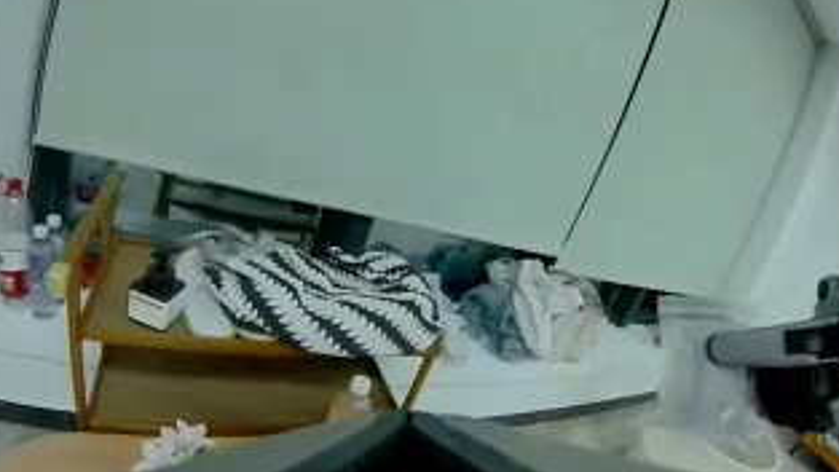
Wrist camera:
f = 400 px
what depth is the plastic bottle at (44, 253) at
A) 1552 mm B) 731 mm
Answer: B) 731 mm
